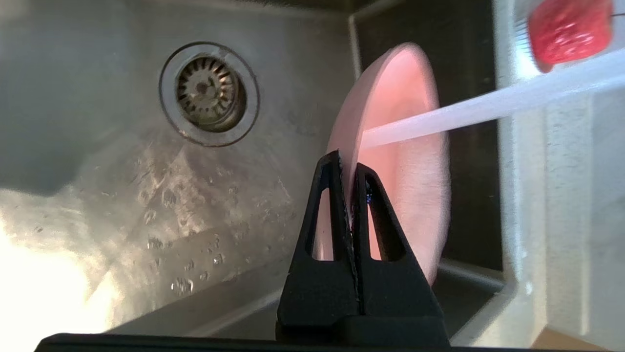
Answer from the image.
### How wide does the hand have to open to take the drain strainer at column 209, row 91?
[a] 12 centimetres
[b] 24 centimetres
[a] 12 centimetres

### What distance separates the drain strainer at column 209, row 91 from the camera?
[a] 18 centimetres
[b] 8 centimetres
[c] 37 centimetres
[d] 4 centimetres
[c] 37 centimetres

